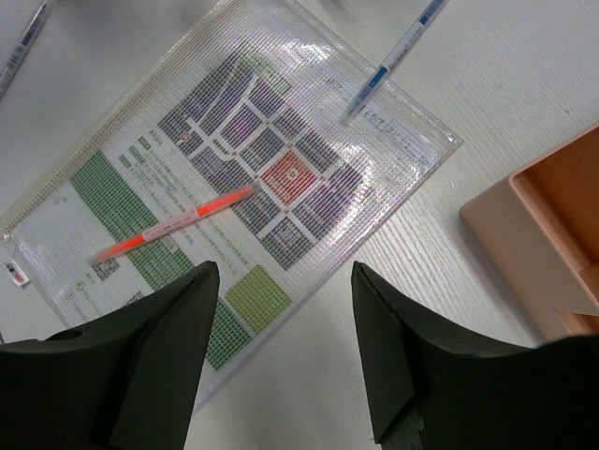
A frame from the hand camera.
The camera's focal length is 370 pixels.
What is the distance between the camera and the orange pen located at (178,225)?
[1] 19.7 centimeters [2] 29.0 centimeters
2
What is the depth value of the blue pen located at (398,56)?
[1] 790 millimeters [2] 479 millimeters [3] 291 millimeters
3
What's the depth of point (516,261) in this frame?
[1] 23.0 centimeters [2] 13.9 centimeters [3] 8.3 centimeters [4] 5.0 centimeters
1
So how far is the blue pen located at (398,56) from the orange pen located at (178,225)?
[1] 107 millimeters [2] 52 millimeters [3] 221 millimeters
3
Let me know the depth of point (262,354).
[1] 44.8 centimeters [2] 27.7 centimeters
2
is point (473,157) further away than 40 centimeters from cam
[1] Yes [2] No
2
